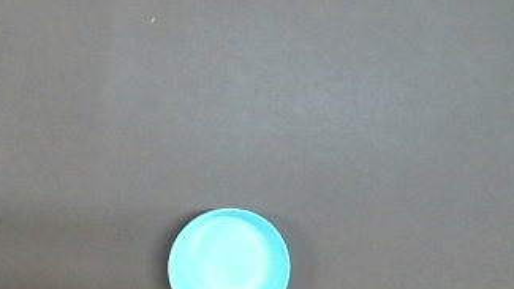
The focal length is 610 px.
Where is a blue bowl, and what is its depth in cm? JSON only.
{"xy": [228, 267], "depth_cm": 63.2}
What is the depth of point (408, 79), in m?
0.618
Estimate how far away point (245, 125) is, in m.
0.627
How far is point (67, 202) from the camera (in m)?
0.639
